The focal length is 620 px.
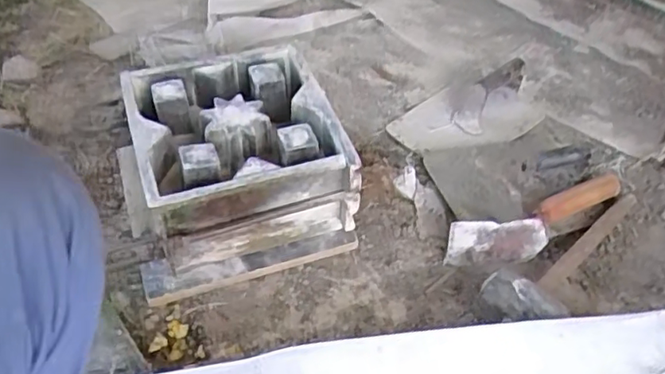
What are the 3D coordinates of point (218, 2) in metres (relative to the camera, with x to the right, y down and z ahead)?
(-0.192, -0.310, 1.043)

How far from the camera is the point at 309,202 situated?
2.334 ft

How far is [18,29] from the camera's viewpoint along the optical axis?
1016 mm

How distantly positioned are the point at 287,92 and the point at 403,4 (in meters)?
0.496

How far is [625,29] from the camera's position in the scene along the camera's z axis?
118.2cm

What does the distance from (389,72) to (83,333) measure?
764 millimetres

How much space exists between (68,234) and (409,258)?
0.498m

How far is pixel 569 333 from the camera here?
63.1 cm

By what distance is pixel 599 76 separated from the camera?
105.7cm

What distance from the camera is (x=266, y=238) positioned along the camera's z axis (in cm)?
73.3

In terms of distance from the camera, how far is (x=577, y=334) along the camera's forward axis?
2.072 ft

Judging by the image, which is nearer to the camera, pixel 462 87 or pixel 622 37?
pixel 462 87

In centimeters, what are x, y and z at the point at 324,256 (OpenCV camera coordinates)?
(-1.0, 8.4, 74.6)

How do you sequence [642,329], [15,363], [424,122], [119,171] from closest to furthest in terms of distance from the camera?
[15,363] < [642,329] < [119,171] < [424,122]

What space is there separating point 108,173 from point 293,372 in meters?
0.406

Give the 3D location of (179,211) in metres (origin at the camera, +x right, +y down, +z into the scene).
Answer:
(-0.160, 0.025, 0.649)

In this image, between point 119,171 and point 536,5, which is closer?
point 119,171

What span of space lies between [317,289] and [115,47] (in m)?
0.579

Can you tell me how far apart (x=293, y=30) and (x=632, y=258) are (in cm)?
65.8

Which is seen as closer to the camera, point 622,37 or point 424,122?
point 424,122

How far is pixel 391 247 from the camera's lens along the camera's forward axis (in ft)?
2.527

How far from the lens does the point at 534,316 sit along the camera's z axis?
0.645 metres

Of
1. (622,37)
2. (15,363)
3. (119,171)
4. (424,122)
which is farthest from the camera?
(622,37)
